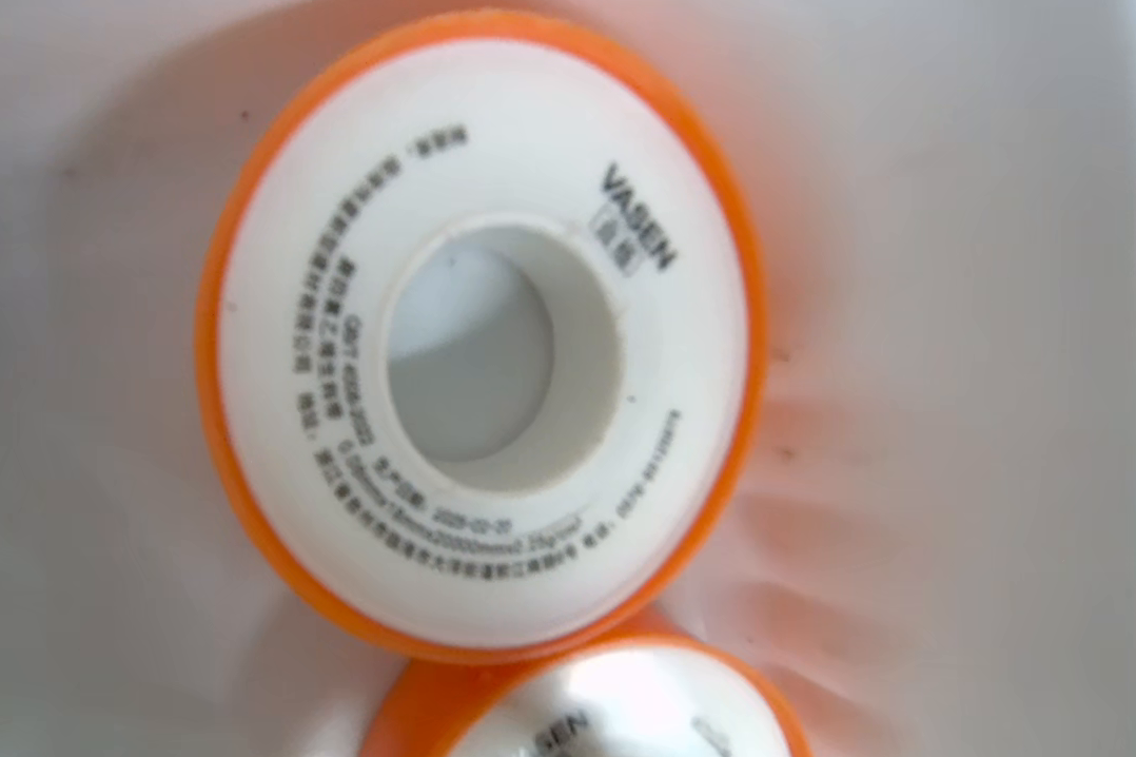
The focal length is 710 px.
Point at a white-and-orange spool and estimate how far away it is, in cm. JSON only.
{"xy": [488, 135], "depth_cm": 8.0}
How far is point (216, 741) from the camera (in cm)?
10.8
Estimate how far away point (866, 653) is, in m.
0.10
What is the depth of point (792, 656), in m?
0.12
